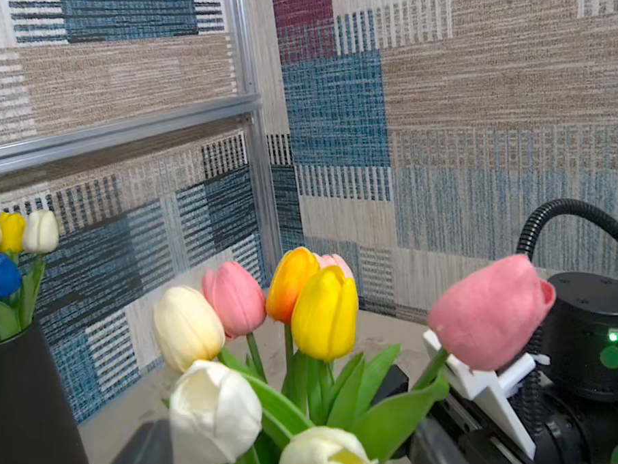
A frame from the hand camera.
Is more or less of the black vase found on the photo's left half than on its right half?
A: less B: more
B
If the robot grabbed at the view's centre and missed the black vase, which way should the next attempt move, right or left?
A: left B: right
A
